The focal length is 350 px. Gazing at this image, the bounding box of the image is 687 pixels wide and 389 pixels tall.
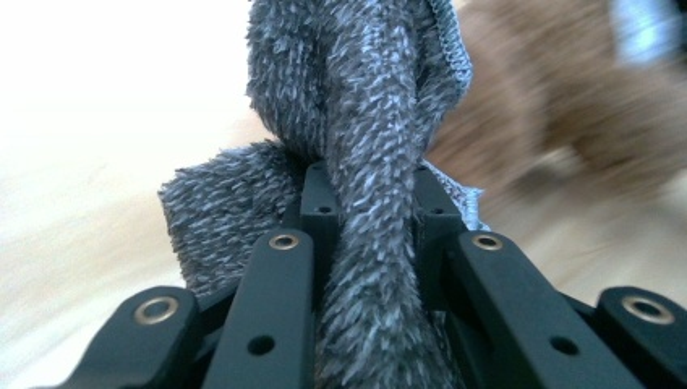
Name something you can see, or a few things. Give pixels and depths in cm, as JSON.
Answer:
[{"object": "grey fleecy knitted cloth", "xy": [357, 104], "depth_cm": 8.9}]

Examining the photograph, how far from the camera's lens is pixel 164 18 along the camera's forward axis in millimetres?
310

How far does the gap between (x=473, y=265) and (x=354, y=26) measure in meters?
0.067

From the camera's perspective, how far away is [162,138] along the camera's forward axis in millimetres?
228

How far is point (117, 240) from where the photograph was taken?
18.1 centimetres

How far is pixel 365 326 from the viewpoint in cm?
7.3

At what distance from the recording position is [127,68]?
26.0cm

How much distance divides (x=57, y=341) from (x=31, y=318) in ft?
0.054

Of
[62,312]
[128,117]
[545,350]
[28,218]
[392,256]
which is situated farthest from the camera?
[128,117]

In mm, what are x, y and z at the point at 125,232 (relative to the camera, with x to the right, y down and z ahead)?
(-115, 20, 185)

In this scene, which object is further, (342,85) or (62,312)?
(62,312)

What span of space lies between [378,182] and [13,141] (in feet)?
0.765

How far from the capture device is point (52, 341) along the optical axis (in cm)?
14.9

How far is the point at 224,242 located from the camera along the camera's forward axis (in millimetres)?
108

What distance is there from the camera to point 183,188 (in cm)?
11.5

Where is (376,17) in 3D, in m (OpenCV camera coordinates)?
(0.009, -0.047, 0.093)

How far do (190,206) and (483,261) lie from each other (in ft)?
0.294
